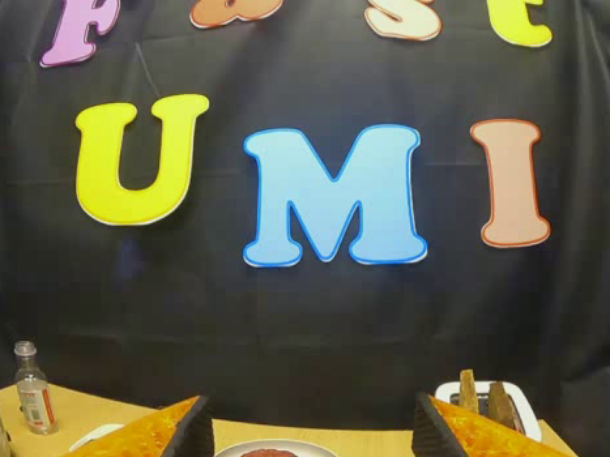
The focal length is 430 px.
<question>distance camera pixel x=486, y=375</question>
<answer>Approx. 0.790 metres.</answer>
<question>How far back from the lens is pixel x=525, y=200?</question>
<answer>Approx. 0.812 metres.</answer>
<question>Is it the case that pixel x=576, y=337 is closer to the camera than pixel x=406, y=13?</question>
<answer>Yes.</answer>
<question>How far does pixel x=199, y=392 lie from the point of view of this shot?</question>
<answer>Approx. 0.826 metres.</answer>
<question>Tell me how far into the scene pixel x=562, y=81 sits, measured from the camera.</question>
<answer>Approx. 0.850 metres.</answer>
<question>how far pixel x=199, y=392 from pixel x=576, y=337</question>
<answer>Approx. 0.851 metres.</answer>
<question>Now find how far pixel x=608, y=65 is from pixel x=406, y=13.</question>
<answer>Approx. 0.549 metres.</answer>
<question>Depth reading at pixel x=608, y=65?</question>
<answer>Approx. 0.782 metres.</answer>
